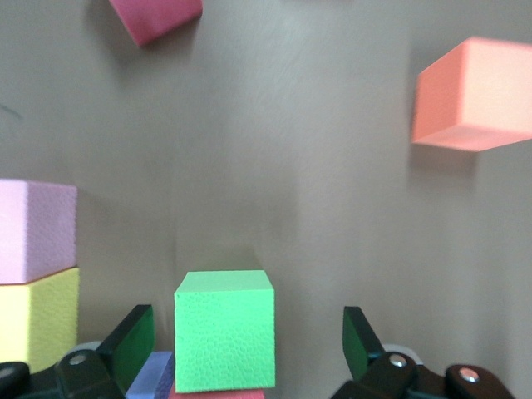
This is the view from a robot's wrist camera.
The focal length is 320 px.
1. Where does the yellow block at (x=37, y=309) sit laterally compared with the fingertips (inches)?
I'd say 5.1 in to the left.
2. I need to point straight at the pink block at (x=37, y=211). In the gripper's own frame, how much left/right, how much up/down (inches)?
The gripper should go 5.1 in to the left and 2.1 in up.
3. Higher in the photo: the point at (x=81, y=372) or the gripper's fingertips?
In the photo, the gripper's fingertips appear higher than the point at (x=81, y=372).
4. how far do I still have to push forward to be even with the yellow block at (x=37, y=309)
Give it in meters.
It's 0.028 m.
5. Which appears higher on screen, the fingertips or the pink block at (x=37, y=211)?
The pink block at (x=37, y=211) is higher in the 2D image.
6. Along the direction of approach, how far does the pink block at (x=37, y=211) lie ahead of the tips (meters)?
The pink block at (x=37, y=211): 0.035 m.
